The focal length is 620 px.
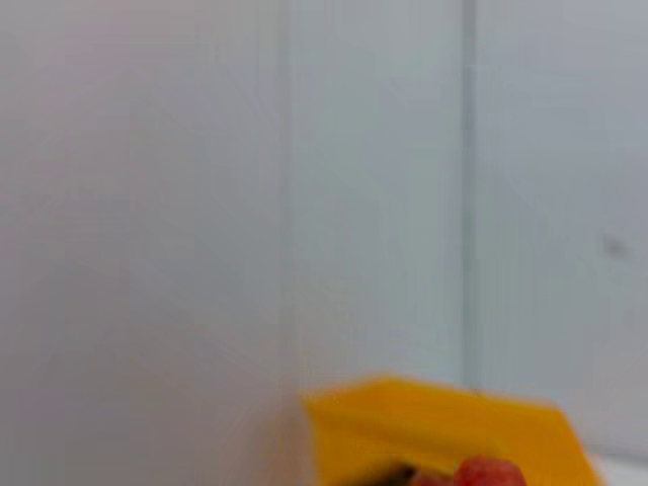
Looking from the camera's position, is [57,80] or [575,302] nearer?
[57,80]

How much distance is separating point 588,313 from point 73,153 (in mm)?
669

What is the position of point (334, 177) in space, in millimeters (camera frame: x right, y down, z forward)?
(19, -73, 666)

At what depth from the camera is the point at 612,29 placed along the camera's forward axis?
2.637 ft

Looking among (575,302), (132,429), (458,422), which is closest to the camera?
(132,429)

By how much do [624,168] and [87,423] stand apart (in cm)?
69.5

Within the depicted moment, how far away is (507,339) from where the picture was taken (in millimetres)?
878

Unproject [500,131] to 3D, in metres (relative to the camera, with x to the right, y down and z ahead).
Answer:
(0.261, -0.163, 0.885)

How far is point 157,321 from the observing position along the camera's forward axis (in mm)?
492

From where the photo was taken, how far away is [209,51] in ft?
1.736

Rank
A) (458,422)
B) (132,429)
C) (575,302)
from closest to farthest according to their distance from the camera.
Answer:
(132,429) → (458,422) → (575,302)

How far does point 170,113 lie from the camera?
1.638 feet

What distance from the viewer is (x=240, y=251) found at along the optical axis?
56.1 cm

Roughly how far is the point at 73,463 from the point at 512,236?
64.7 cm

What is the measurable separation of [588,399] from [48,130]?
0.724 m

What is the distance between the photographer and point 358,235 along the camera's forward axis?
702 mm

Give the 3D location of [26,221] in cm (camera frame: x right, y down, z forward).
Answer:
(-19.3, -1.6, 41.5)

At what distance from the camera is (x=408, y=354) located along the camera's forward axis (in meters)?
0.789

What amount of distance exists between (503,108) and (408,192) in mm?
219

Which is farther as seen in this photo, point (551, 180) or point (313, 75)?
point (551, 180)

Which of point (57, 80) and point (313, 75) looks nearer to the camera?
point (57, 80)

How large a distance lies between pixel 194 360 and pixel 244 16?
0.309 meters

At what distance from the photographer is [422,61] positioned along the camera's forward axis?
2.654 feet
